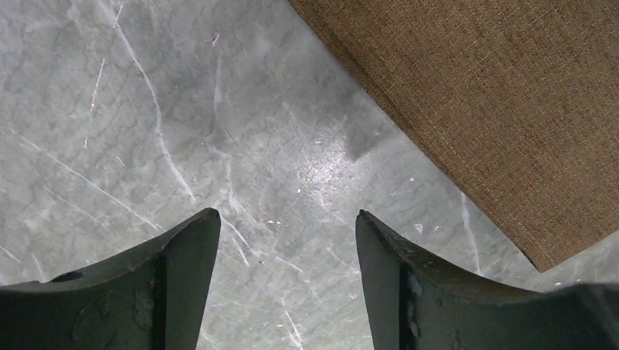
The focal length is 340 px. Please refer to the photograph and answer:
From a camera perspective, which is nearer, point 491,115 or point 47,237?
point 491,115

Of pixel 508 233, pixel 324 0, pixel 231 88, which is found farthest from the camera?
pixel 508 233

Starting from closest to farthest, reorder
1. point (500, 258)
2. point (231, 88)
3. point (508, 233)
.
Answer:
point (231, 88) → point (508, 233) → point (500, 258)

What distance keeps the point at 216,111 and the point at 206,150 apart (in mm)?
23

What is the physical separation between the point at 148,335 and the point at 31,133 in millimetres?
149

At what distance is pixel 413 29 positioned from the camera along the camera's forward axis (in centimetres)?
13.7

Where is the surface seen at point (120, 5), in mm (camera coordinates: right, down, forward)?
(-78, -70, 136)

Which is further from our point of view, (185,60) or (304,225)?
(304,225)

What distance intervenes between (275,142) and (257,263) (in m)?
0.086

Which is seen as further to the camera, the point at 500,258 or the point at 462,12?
the point at 500,258

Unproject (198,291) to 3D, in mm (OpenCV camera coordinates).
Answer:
(-40, 42, 120)

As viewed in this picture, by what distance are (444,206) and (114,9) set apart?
0.182 meters

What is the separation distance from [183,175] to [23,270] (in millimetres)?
149

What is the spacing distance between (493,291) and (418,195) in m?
0.119

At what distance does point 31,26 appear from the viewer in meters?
0.141

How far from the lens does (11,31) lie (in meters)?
0.142

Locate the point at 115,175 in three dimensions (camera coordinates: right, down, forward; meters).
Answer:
(-0.105, 0.000, 0.180)

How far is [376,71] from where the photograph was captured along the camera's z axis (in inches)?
5.73

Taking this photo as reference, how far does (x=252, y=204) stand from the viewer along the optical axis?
18.8cm

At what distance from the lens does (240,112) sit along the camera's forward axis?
16.0 cm

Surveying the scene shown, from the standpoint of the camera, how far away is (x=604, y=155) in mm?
161

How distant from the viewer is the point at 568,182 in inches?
6.60

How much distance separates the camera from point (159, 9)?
5.39 inches
